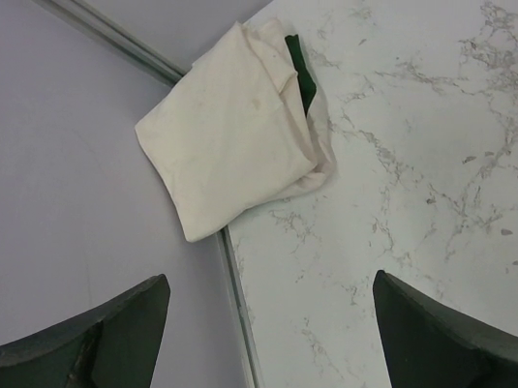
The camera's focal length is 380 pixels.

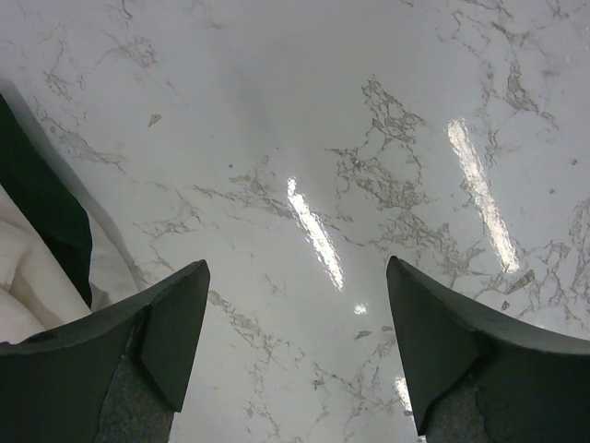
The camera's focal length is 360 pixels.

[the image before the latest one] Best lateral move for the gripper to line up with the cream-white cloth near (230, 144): left.
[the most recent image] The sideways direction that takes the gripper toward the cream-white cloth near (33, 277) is left.
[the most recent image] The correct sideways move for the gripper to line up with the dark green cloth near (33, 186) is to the left.
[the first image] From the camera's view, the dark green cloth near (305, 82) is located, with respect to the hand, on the right.
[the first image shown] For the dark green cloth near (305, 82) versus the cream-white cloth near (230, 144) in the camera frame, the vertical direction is up.
